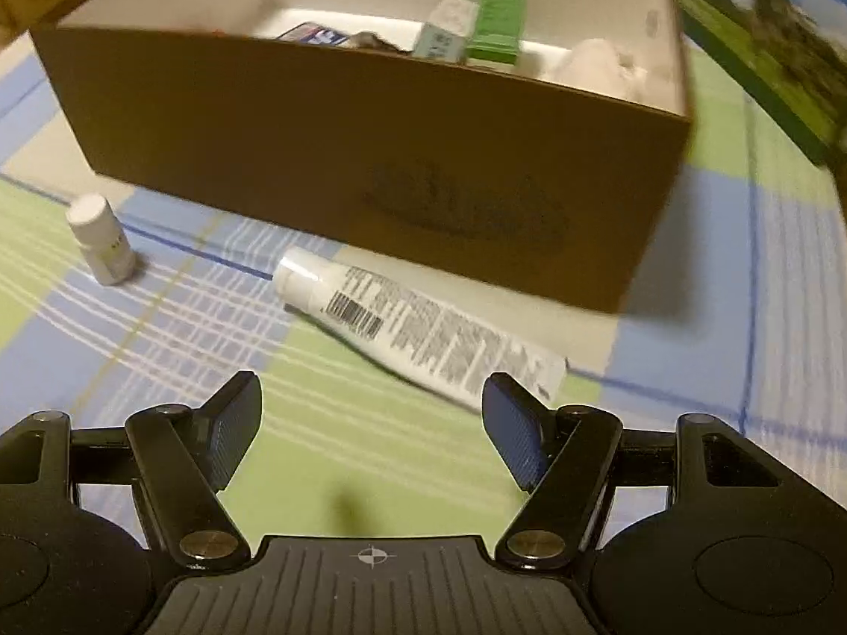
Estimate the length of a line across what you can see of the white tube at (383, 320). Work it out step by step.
True span: about 14.0 cm
Edge pixels: (275, 270), (552, 400)
Span in the image = sqrt((552 - 275)^2 + (400 - 270)^2) = 306 px
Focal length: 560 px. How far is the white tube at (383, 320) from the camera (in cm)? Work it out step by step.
Distance = focal length * true span / span in the image = 560 * 14.0 / 306 = 25.6 cm
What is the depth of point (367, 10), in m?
0.454
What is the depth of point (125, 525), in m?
0.189
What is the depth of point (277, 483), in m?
0.216
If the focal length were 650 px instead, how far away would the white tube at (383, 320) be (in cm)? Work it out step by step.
Distance = focal length * true span / span in the image = 650 * 14.0 / 306 = 29.7 cm
